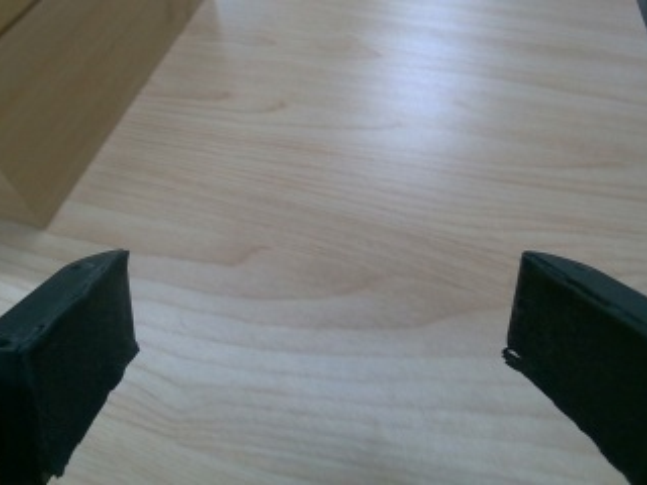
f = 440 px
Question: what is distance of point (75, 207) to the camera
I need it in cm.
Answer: The depth is 19.7 centimeters.

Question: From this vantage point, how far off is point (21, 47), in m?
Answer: It's about 0.156 meters away.

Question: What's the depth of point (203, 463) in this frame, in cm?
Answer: It's roughly 14.4 centimeters from the lens.

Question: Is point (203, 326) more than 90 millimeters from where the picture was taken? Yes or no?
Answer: yes

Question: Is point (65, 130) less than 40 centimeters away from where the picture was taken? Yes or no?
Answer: yes

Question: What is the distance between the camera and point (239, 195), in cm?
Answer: Looks like 20.9 centimeters.

